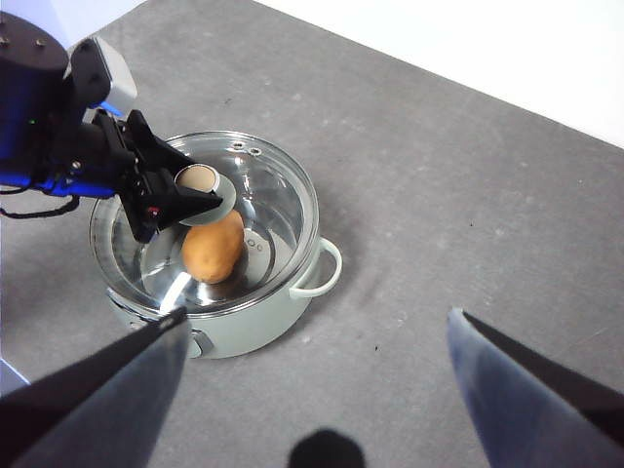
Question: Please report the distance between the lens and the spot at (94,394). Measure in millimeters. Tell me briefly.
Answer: From where the picture was taken, the spot at (94,394) is about 82 millimeters away.

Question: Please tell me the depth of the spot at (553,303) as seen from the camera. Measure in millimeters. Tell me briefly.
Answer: The spot at (553,303) has a depth from the camera of 576 millimeters.

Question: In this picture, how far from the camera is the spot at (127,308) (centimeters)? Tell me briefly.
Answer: From the lens, the spot at (127,308) is about 43.3 centimeters away.

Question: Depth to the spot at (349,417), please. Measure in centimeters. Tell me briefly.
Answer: The camera sees the spot at (349,417) at a depth of 49.3 centimeters.

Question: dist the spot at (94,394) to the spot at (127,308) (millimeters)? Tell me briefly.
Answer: Between the spot at (94,394) and the spot at (127,308), the distance is 383 millimeters.

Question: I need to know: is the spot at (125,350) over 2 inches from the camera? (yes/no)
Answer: yes

